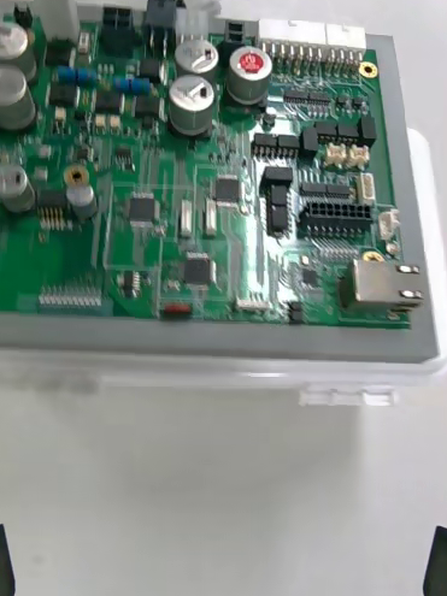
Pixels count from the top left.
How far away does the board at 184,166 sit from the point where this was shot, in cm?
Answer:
19.3 cm
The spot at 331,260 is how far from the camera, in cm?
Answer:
18.6 cm
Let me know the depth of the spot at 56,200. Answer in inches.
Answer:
7.0 in
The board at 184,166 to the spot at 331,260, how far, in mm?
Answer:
70 mm
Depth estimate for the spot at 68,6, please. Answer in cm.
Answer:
19.3 cm
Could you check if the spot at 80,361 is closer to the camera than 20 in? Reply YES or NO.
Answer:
YES
